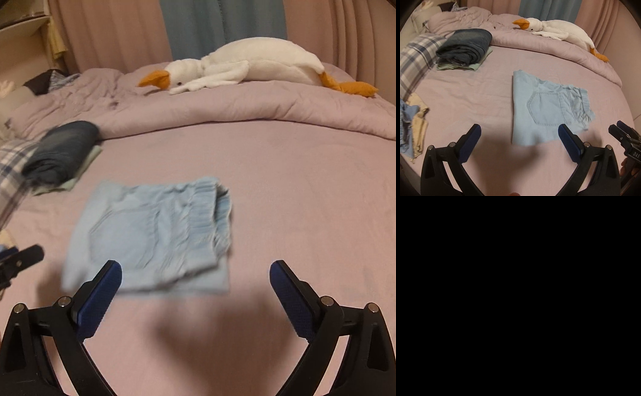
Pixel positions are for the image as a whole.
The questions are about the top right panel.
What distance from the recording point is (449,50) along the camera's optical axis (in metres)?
0.229

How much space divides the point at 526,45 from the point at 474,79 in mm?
317

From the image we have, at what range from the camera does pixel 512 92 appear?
279 mm

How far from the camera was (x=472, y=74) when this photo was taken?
0.973ft

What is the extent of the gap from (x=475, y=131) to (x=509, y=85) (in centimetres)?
21.9

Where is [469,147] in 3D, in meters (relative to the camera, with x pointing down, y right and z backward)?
(0.046, -0.050, -0.071)

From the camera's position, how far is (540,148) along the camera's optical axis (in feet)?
0.649

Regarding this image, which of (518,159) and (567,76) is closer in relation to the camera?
(518,159)

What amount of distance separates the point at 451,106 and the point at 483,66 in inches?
7.93

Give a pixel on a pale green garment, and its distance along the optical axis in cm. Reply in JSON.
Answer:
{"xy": [472, 66], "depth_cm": 29.9}

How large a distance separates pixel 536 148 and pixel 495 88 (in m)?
0.205

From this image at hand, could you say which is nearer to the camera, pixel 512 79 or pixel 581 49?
pixel 512 79

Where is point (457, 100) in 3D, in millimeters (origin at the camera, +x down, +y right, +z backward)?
(4, -186, -225)

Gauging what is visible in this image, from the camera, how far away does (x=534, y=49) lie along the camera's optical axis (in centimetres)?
44.3

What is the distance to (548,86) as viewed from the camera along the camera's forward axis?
28.5 cm

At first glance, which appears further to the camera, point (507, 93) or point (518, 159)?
point (507, 93)

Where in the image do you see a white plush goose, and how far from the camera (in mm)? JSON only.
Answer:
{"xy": [558, 32], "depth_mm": 505}

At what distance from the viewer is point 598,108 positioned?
0.298 metres

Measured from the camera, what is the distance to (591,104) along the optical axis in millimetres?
305
